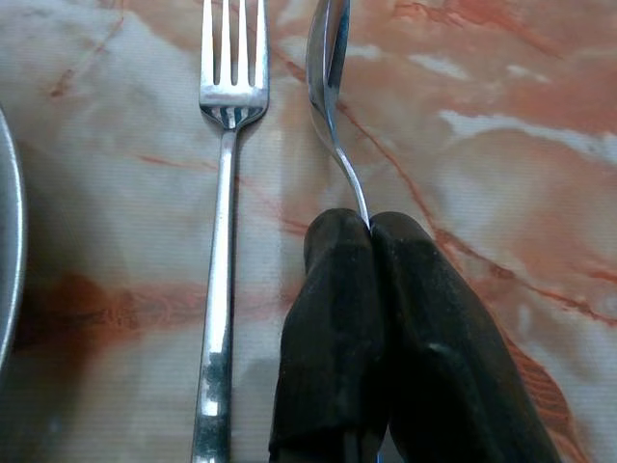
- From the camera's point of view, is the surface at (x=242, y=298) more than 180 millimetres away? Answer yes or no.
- No.
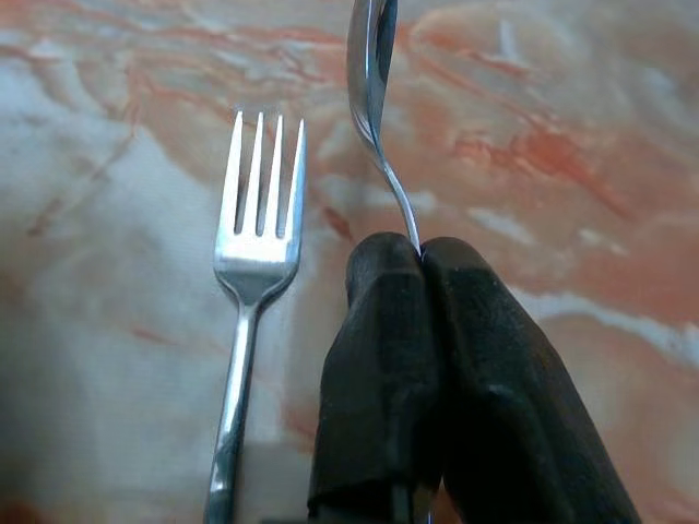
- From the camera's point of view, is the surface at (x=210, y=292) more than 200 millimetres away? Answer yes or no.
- No.
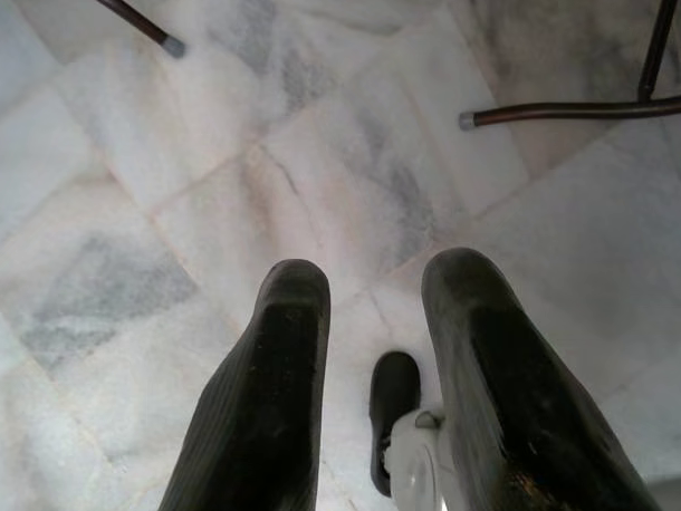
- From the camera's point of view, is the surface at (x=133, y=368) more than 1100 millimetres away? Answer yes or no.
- No.
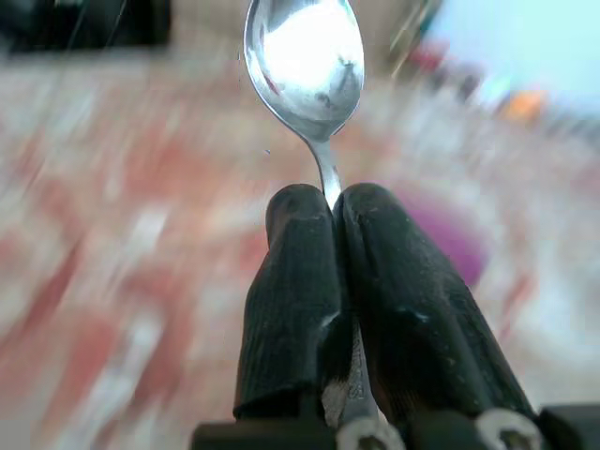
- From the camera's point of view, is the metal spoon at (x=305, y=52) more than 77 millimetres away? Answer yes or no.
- Yes.
